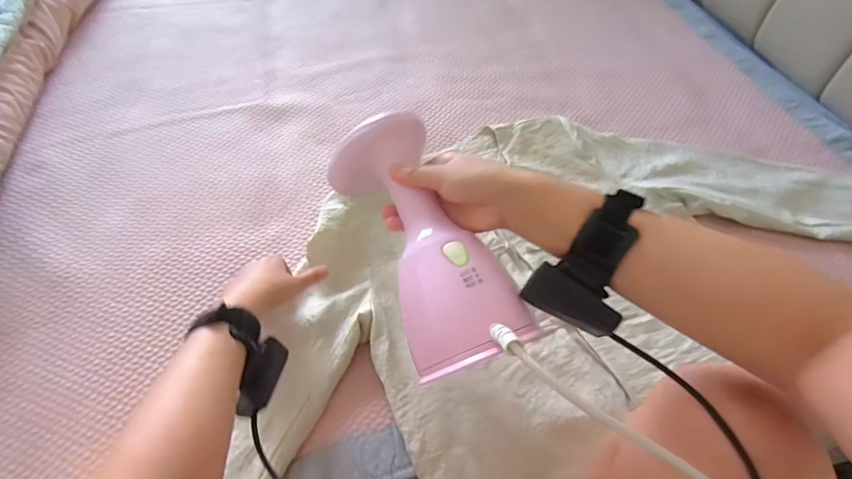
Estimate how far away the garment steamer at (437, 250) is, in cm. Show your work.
Edge pixels: (369, 117), (482, 359)
Actual size ~ 23.1 cm
Size in pixels = sqrt((482 - 369)**2 + (359 - 117)**2) = 267 px
Focal length ~ 440 px
Distance = focal length * actual size / size in pixels = 440 * 23.1 / 267 = 38.1 cm
